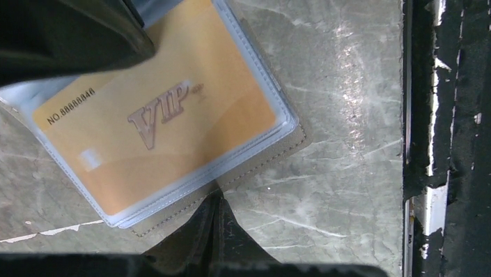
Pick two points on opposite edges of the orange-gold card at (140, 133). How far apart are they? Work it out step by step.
Real span ≈ 8.8 cm
Opposite edges: (75, 181), (243, 59)
Span in the image = √((243 - 75)² + (181 - 59)²) = 208 px
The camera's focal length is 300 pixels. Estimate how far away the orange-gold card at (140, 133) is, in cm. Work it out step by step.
Depth = focal length · real span / span in the image = 300 · 8.8 / 208 = 12.7 cm
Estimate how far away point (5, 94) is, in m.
0.12
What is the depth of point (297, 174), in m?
0.14
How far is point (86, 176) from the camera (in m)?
0.13
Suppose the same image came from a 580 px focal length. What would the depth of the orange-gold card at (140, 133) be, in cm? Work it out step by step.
Depth = focal length · real span / span in the image = 580 · 8.8 / 208 = 24.5 cm
